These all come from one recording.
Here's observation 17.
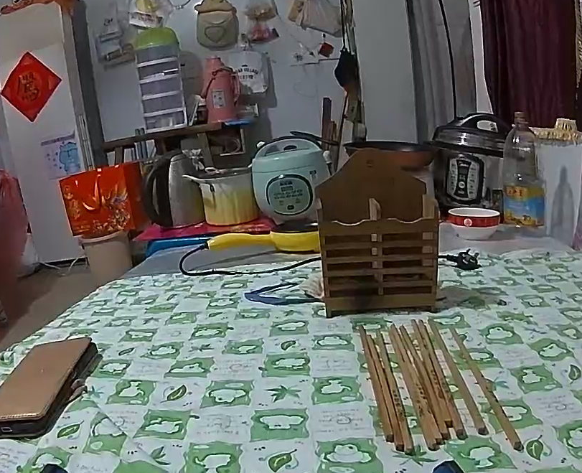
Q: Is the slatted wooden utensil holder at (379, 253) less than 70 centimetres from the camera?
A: Yes
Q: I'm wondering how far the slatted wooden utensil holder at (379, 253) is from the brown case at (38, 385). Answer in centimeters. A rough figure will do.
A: 40 centimetres
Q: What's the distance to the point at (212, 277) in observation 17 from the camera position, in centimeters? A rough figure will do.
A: 75 centimetres
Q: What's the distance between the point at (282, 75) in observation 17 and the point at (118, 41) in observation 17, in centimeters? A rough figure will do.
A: 104 centimetres
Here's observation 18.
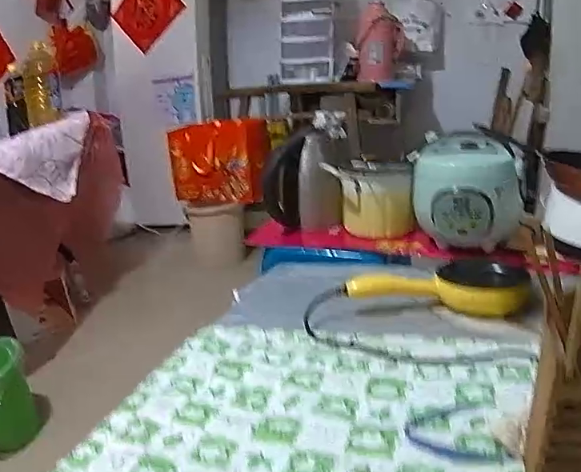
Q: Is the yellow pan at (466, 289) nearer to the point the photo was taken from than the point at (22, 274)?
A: Yes
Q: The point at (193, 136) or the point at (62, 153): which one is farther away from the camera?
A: The point at (193, 136)
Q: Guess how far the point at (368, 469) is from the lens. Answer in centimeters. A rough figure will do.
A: 37 centimetres
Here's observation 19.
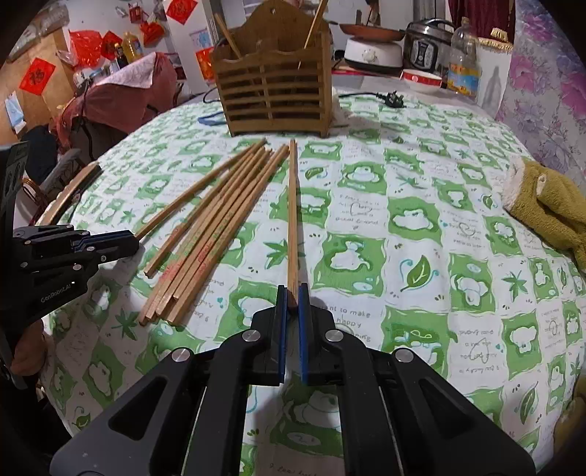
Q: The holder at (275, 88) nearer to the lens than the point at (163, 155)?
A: Yes
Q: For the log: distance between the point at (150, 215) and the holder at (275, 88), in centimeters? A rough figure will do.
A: 20 centimetres
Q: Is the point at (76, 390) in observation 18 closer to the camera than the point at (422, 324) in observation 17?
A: No
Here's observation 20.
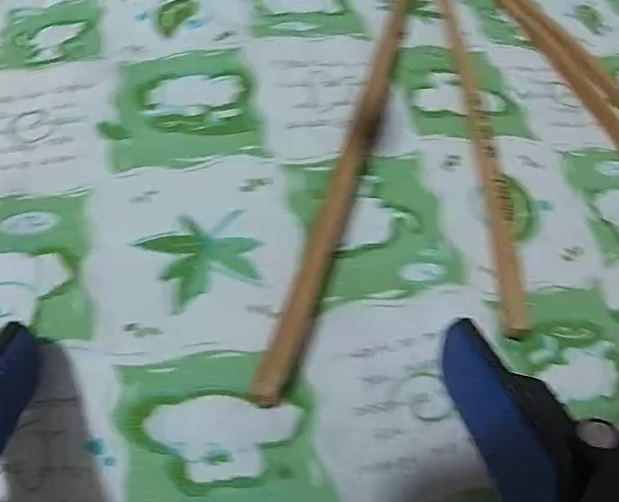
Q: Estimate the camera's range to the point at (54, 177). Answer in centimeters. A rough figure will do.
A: 13 centimetres
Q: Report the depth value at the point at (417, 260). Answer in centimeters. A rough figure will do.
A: 14 centimetres
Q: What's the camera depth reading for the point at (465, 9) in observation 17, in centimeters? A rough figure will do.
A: 234 centimetres
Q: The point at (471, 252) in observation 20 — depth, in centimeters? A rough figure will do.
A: 14 centimetres
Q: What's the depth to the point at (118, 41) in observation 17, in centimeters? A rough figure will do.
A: 248 centimetres
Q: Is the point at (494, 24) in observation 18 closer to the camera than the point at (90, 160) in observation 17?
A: Yes
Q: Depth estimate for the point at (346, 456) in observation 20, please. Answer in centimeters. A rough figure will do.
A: 11 centimetres
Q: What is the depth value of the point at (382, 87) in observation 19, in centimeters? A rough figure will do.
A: 49 centimetres
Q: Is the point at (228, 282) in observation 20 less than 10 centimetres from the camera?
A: No
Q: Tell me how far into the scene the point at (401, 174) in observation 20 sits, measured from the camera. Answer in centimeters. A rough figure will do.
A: 15 centimetres
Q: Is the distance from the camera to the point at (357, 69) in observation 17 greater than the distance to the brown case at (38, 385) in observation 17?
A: Yes
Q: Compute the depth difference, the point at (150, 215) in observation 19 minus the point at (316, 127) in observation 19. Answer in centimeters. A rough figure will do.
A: -7 centimetres
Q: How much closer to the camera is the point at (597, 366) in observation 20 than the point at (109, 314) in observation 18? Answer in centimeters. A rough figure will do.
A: 174 centimetres
